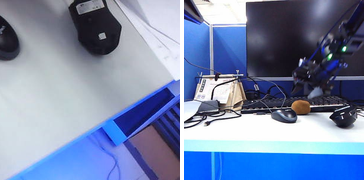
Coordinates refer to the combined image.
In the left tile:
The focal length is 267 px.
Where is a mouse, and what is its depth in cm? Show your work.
Location: (94, 25)
Endpoints: (76, 30), (110, 11)
Apparent span = √((110 - 76)² + (30 - 11)²) = 39 px
Actual span ≈ 6.2 cm
Distance from the camera = focal length · actual span / apparent span = 267 · 6.2 / 39 = 42.4 cm
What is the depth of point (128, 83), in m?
0.444
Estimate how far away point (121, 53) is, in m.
0.470
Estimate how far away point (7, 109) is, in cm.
35.9
